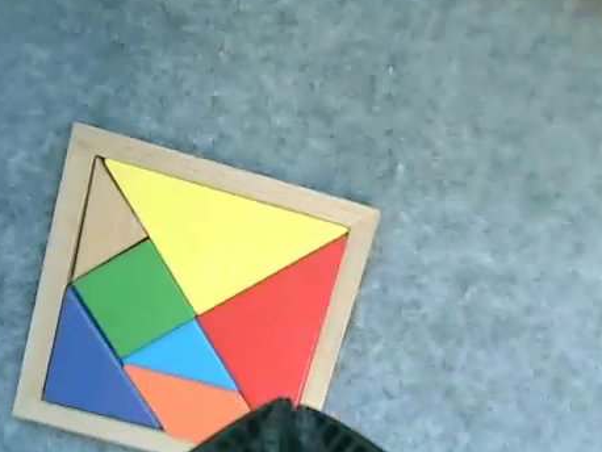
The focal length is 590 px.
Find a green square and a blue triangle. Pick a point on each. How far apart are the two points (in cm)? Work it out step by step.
Green square: at (133, 296), depth ≈ 23.1 cm
Blue triangle: at (91, 371), depth ≈ 23.6 cm
Offset across the image ≈ 3.5 cm
Depth offset = 23.6 − 23.1 = 0.5 cm
Straight-line distance = √(offset across the image² + depth offset²) = √(3.5² + 0.5²) = 3.5 cm
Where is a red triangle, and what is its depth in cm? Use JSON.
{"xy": [274, 326], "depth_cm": 23.5}
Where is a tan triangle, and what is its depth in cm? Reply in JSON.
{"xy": [105, 226], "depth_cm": 22.9}
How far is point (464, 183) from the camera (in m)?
0.24
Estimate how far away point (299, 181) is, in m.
0.23
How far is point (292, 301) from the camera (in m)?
0.23
